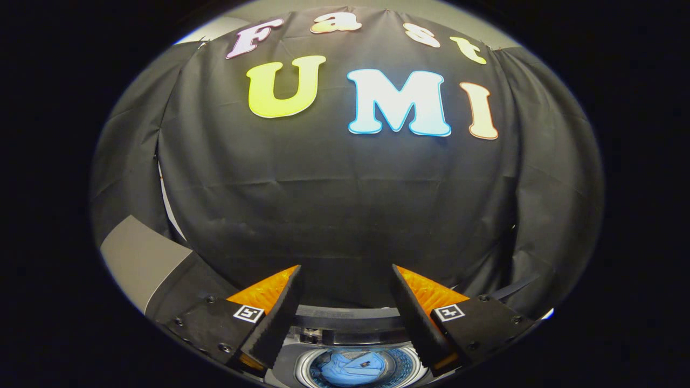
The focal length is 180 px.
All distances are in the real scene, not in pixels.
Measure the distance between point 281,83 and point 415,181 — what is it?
0.669 m

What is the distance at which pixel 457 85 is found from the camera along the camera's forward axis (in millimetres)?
441

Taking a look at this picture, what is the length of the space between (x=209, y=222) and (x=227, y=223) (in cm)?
10.0

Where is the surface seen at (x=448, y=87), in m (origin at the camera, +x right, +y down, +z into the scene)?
(0.378, -0.503, 0.450)

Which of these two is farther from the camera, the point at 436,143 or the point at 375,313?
the point at 436,143

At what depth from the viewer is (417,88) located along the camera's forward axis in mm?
464

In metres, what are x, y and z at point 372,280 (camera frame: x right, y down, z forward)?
(0.115, 0.446, 0.786)

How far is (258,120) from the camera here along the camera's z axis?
529mm

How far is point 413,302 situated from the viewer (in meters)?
0.084

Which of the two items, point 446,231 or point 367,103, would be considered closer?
point 367,103

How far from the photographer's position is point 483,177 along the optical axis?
0.582 metres

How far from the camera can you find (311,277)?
77.2 centimetres

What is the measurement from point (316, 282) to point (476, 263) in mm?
910

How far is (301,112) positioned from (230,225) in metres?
0.599

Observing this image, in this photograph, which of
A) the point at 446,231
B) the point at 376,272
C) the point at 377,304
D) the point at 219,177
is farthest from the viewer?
the point at 377,304

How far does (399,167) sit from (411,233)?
0.312 m

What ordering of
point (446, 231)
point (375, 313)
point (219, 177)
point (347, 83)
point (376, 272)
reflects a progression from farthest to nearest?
point (376, 272) → point (446, 231) → point (219, 177) → point (347, 83) → point (375, 313)

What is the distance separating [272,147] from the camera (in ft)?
1.876

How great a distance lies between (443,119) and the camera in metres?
0.493

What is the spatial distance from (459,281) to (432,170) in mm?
851

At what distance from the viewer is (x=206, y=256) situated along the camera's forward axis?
2.097ft

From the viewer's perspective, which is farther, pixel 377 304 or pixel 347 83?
pixel 377 304

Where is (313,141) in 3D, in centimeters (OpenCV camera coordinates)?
(-12.6, -24.1, 57.6)
